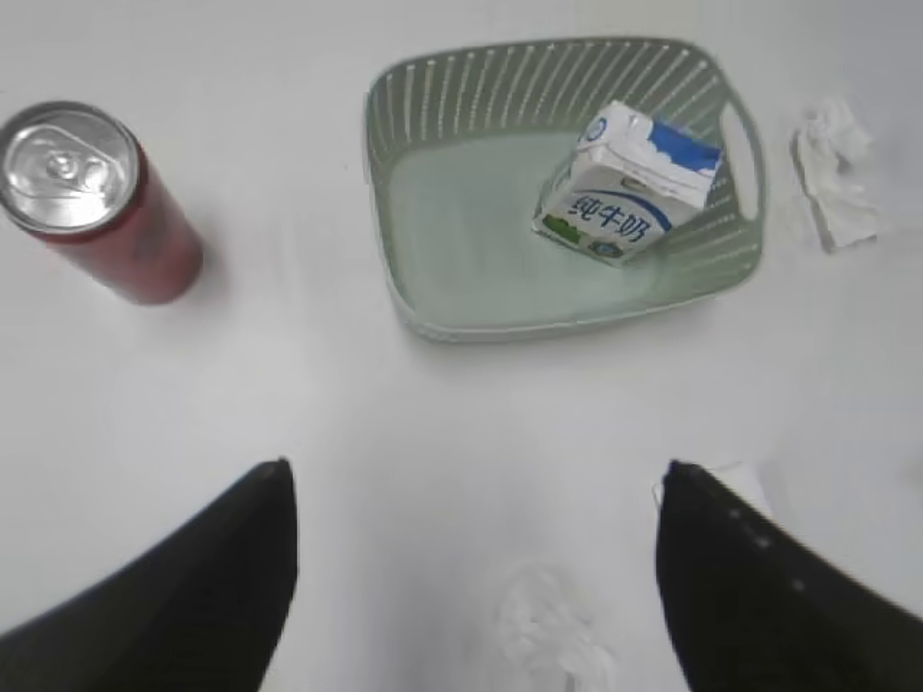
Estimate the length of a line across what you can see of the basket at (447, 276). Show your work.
Actual size ≈ 27.0 cm
Edges: (374, 209), (763, 157)
Apparent size = sqrt((763 - 374)^2 + (209 - 157)^2) = 392 px
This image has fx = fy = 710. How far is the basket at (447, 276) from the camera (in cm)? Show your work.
Depth = focal length * actual size / apparent size = 710 * 27.0 / 392 = 48.9 cm
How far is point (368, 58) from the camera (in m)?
0.463
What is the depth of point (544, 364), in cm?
44.4
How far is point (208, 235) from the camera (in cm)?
42.9
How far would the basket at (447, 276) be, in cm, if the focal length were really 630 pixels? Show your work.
Depth = focal length * actual size / apparent size = 630 * 27.0 / 392 = 43.4 cm
